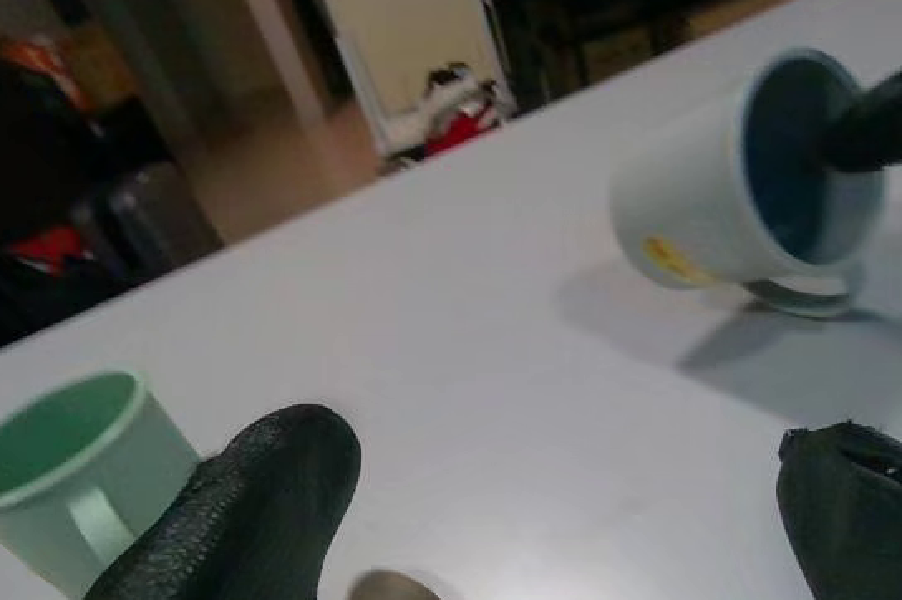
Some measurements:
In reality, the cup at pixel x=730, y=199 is 10 cm wide.
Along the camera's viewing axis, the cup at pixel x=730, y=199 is 23 cm out.
